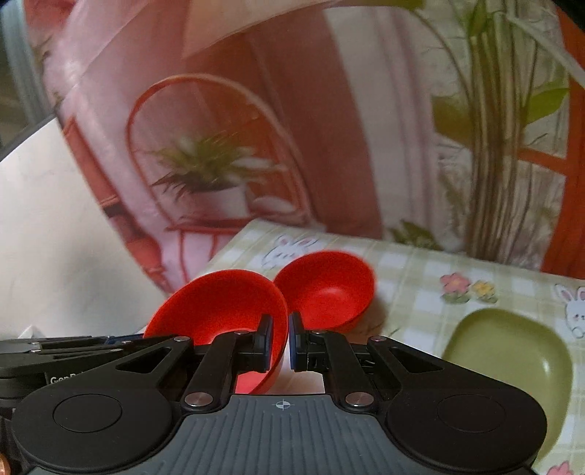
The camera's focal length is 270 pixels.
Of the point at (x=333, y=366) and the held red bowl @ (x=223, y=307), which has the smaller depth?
the point at (x=333, y=366)

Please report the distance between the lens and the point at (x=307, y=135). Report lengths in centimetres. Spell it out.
thirty-seven centimetres

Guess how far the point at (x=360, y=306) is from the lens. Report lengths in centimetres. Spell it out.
twenty-nine centimetres

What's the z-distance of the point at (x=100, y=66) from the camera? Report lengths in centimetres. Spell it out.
thirty-eight centimetres

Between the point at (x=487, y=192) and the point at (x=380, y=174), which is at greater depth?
the point at (x=380, y=174)

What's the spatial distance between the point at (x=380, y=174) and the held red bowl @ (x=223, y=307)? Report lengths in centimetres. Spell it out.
thirty centimetres

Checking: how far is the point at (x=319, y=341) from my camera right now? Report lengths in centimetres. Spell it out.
nine centimetres

